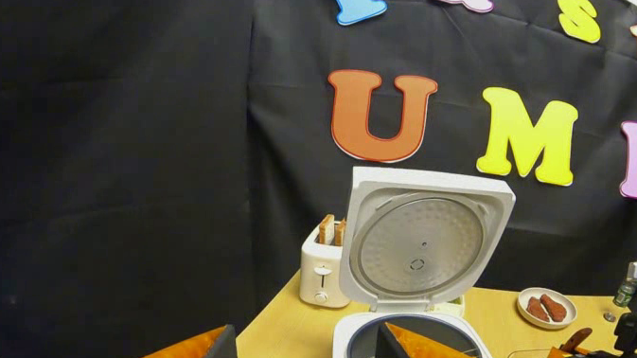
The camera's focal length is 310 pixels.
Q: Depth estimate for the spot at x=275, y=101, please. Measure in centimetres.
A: I'd estimate 87.7 cm.
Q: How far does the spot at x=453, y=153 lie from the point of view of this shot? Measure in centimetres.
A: Maybe 80.9 cm.
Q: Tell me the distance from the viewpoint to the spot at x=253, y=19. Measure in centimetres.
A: About 83.2 cm from the camera.
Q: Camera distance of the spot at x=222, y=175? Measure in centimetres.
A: The camera is 84.1 cm from the spot at x=222, y=175.
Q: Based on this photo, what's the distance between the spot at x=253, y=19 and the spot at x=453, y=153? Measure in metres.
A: Around 0.779 m, point to point.
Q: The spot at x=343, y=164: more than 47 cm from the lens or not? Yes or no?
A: yes
